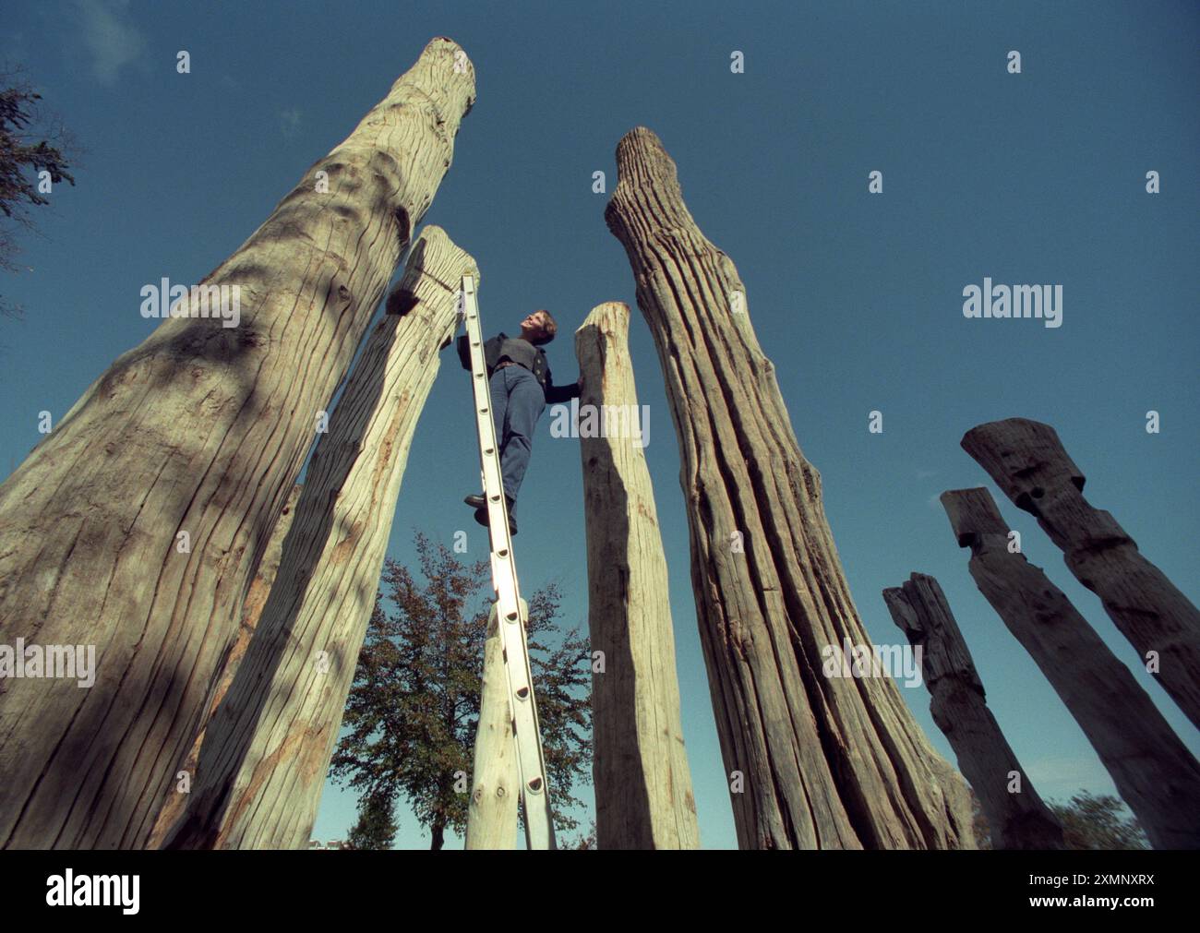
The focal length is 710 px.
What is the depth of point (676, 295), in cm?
463.6
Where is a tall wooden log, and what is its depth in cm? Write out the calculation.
Position in the image: (767, 565)
Edge pixels: (629, 133), (869, 847)
Span in pixels = √((869 - 629)² + (847 - 133)²) = 753 px
True span ≈ 359.8 cm
Depth = focal length · true span / span in pixels = 710 · 359.8 / 753 = 339.3 cm
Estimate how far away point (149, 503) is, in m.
2.179
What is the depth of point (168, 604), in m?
2.155
